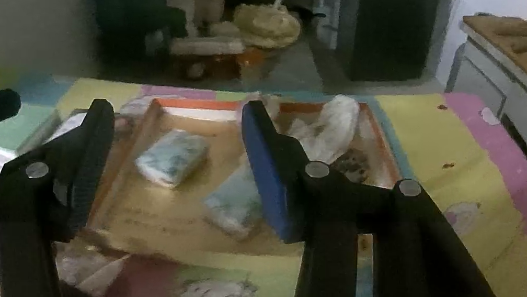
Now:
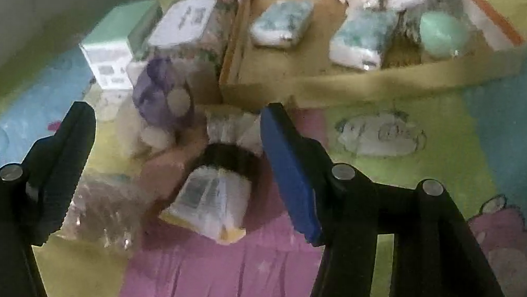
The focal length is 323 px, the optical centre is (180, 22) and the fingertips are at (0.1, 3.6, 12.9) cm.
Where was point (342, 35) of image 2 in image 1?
[216, 198]
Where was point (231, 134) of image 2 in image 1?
[77, 276]
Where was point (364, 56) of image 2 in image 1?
[229, 225]
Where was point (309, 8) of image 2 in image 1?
[203, 147]
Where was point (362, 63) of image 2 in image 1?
[228, 229]
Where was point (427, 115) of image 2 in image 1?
[273, 295]
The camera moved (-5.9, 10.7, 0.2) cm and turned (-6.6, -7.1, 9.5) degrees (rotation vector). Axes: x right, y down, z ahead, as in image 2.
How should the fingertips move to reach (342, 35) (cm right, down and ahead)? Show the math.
Same point in image 1: (216, 198)
Lens distortion: too large to triangulate
Depth by eye ≈ 26.8 cm
Right of the camera ≈ 14.7 cm
Down from the camera ≈ 1.2 cm
Offset = (right, down, depth) − fingertips = (14.7, 1.2, 26.8) − (0.1, 3.6, 12.9) = (14.6, -2.4, 13.9) cm
Would the fingertips close on that exact spot? no
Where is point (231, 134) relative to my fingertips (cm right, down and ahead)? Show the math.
Same point in image 1: (77, 276)
Lens distortion: too large to triangulate
Depth by eye ≈ 21.1 cm
Right of the camera ≈ 3.5 cm
Down from the camera ≈ 7.7 cm
Offset = (right, down, depth) − fingertips = (3.5, 7.7, 21.1) − (0.1, 3.6, 12.9) = (3.4, 4.1, 8.2) cm
Would the fingertips close on that exact spot? no
